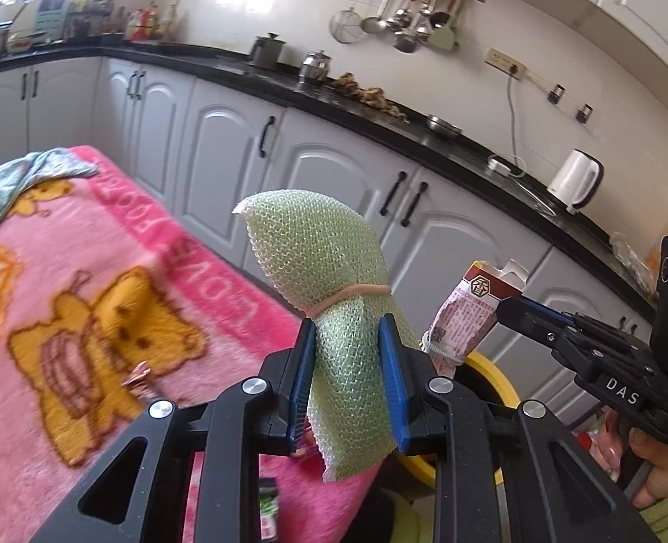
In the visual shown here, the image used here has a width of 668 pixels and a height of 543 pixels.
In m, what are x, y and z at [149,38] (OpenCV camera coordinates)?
(-1.119, -1.353, 1.182)

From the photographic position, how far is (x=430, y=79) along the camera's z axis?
1.026 metres

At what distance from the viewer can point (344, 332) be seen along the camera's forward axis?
11.2 cm

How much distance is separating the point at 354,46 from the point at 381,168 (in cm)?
78.3

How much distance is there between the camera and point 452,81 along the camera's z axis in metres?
0.994

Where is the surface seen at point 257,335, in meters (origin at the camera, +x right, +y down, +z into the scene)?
(-0.084, 0.071, 0.330)

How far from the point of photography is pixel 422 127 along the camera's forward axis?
41.39 inches

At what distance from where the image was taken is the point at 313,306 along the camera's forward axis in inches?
4.79

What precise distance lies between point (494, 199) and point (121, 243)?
732mm

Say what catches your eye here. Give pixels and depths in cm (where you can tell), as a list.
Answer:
- green-labelled packet [269,513]: 17.8 cm
- small wrapper [139,375]: 22.7 cm
- pink blanket [68,257]
- green mesh sponge [329,282]

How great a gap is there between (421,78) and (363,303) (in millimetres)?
1257

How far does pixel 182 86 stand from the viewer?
85.3 centimetres

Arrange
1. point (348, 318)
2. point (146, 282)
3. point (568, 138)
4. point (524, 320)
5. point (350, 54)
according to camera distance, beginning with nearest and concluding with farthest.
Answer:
point (348, 318) < point (524, 320) < point (146, 282) < point (568, 138) < point (350, 54)

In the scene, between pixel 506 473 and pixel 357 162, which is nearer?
pixel 506 473

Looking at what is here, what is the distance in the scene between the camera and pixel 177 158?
1003 mm

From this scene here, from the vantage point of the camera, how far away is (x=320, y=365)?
4.40 inches

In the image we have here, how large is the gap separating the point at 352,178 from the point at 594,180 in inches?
32.85

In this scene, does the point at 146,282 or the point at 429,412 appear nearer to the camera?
the point at 429,412
